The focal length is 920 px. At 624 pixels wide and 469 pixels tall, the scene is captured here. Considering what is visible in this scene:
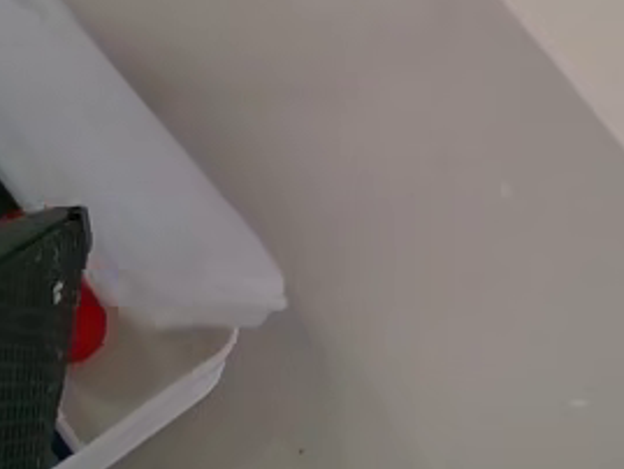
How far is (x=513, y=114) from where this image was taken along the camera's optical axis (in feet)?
0.965

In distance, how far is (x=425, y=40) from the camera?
0.300m

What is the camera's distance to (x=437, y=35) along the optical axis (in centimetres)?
30.3

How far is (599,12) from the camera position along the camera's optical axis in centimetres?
34.1

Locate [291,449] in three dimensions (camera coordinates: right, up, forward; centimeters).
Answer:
(-0.4, -4.7, 20.7)

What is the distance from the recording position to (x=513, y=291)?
252 millimetres

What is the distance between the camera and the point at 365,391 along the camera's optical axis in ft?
0.726

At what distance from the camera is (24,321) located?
8.4 cm

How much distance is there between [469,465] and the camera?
8.69 inches

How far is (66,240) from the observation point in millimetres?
98

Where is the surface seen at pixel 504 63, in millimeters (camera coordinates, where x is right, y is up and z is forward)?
(66, 58, 307)

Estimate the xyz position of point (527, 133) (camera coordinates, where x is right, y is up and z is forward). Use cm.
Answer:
(6.9, 3.3, 29.1)
